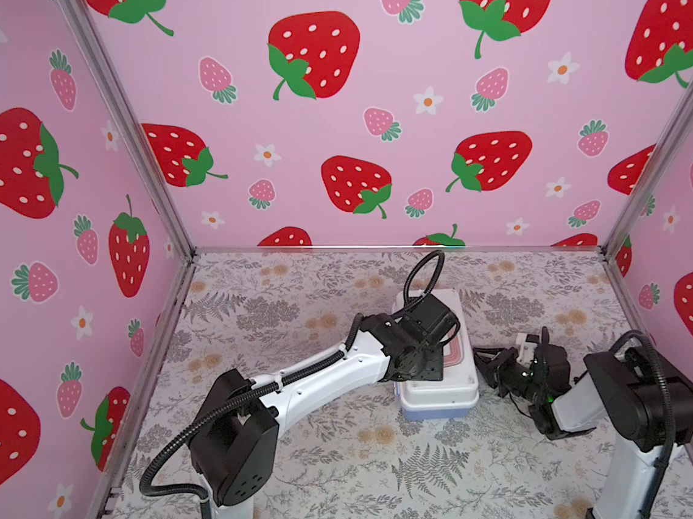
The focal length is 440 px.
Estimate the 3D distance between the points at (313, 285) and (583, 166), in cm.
73.1
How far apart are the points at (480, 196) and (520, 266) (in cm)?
22.6
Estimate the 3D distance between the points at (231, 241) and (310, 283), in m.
0.28
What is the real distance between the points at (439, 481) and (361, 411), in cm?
21.0
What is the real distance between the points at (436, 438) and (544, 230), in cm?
67.8
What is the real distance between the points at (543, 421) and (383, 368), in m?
0.37
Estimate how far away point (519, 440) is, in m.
0.90
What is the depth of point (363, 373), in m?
0.57
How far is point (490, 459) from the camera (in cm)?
87.5
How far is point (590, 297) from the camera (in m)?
1.14
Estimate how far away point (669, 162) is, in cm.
103.3
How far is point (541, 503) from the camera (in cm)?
82.4
